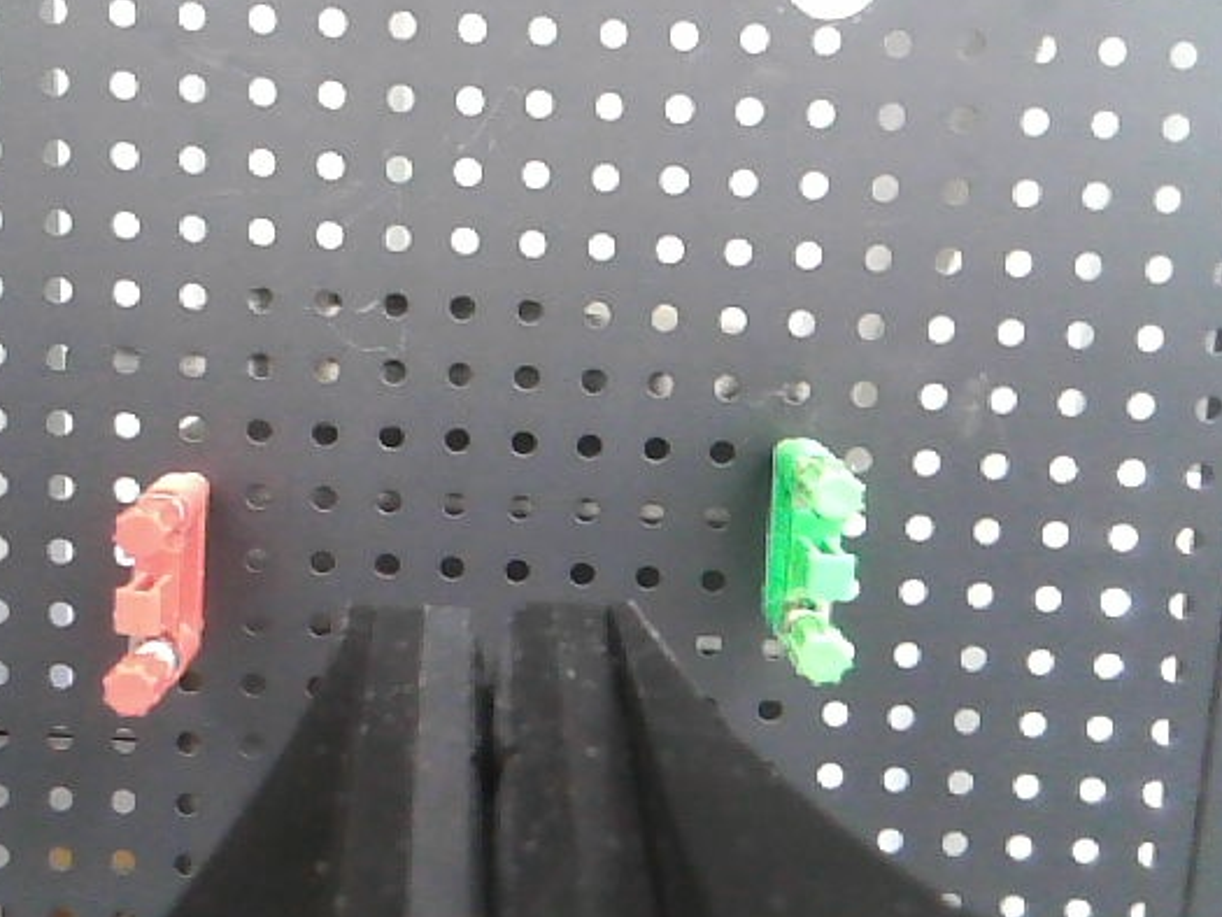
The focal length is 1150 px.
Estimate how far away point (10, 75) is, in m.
0.27
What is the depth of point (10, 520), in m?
0.29
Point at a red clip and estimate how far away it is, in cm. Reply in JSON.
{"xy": [159, 606], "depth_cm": 25.3}
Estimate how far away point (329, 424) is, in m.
0.28
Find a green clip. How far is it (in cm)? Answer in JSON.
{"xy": [818, 494], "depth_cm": 25.4}
